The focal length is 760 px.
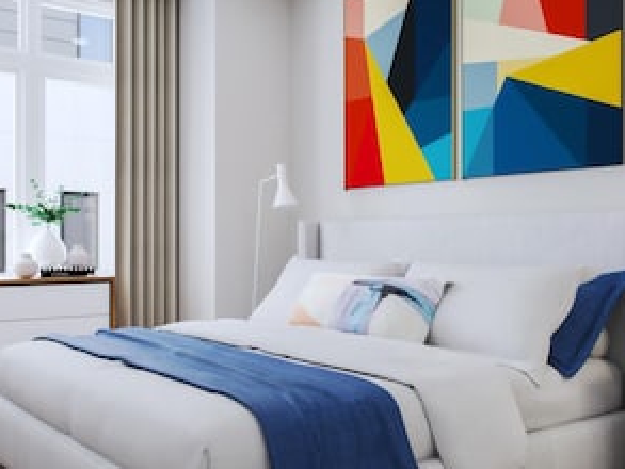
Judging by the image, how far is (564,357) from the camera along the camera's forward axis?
289cm

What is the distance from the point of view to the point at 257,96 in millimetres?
4800

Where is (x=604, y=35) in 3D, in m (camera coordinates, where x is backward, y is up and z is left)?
(-3.28, 0.83, -1.21)

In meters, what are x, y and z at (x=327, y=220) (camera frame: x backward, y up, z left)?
(-4.61, 0.08, -0.08)

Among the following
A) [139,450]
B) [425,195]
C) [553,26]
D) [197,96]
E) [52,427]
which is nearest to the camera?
[139,450]

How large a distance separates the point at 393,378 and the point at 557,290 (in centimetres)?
94

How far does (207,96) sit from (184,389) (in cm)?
283

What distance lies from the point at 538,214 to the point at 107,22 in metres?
3.06

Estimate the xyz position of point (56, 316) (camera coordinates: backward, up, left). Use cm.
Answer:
(-420, -47, 145)

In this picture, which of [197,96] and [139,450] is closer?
[139,450]

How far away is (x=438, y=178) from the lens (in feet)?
13.0

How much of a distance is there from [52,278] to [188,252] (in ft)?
3.09

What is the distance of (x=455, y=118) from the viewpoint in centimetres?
389

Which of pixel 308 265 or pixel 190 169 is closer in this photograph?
pixel 308 265

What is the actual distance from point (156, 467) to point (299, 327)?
1.42 meters

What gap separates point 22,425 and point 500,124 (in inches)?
97.9

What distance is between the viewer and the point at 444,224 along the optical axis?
3.79 meters

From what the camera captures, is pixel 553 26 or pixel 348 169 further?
pixel 348 169

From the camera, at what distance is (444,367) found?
248 centimetres

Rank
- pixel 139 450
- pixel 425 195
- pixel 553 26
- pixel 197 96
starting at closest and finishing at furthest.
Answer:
pixel 139 450, pixel 553 26, pixel 425 195, pixel 197 96

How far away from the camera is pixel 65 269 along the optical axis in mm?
4370

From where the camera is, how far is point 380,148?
4.28 meters

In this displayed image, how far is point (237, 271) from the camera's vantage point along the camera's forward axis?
476cm
